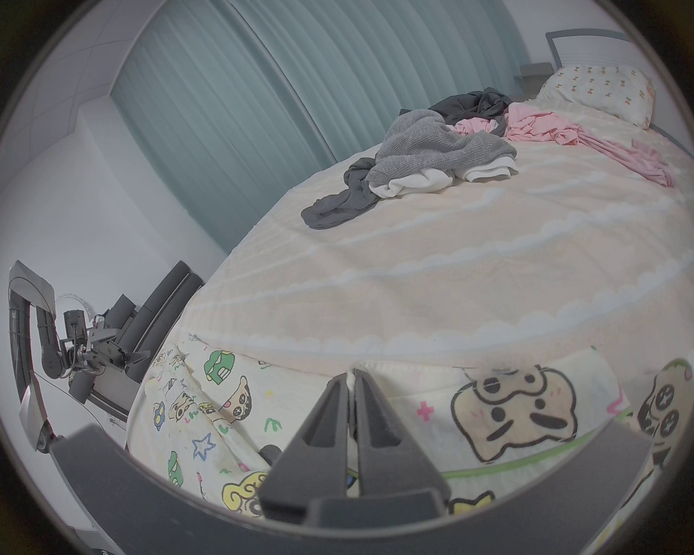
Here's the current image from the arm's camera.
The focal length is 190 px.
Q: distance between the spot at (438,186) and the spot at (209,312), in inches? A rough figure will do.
19

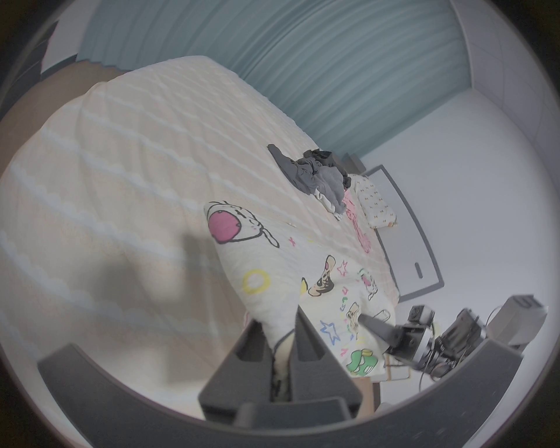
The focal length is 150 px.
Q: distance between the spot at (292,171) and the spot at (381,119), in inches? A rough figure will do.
70

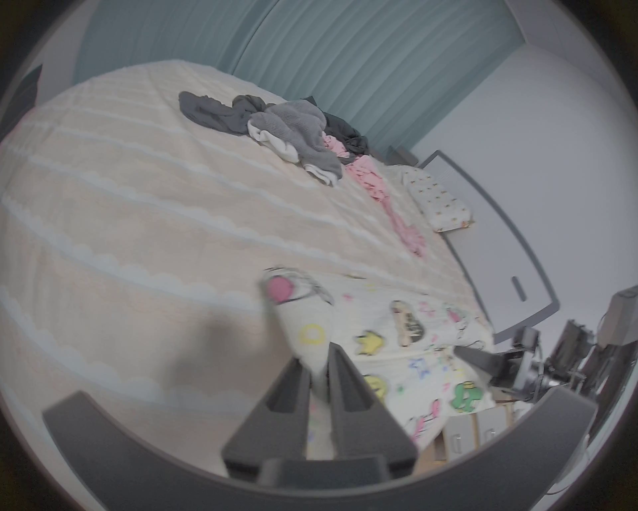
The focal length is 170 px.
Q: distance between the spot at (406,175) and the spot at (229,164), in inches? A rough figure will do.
49

